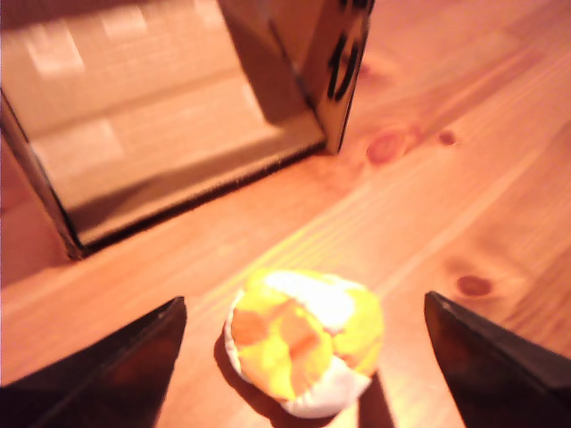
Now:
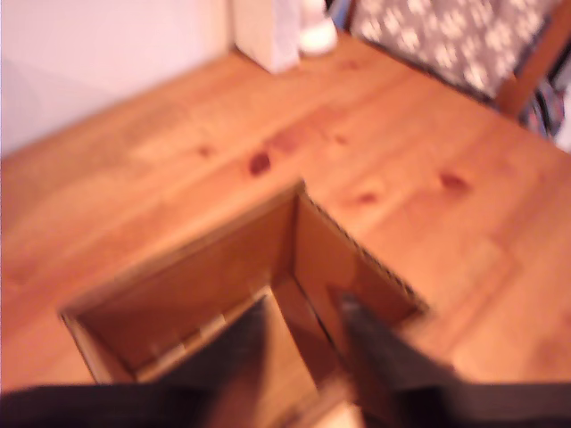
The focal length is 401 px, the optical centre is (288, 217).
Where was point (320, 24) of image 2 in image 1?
out of view
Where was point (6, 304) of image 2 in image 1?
out of view
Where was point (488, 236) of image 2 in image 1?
[501, 26]
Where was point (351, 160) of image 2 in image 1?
out of view
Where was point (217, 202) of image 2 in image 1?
out of view
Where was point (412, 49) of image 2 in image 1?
out of view
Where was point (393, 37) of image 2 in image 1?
out of view
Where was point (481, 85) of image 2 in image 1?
out of view
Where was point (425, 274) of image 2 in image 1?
[420, 46]
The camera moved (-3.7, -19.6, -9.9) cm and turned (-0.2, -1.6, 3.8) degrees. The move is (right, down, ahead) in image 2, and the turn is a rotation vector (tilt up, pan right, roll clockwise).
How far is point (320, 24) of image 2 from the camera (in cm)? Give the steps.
Match in image 1: out of view, so can't triangulate
Depth by eye ≈ 59.7 cm
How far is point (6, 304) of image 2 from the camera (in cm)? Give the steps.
Match in image 1: out of view, so can't triangulate
Depth by eye ≈ 38.1 cm
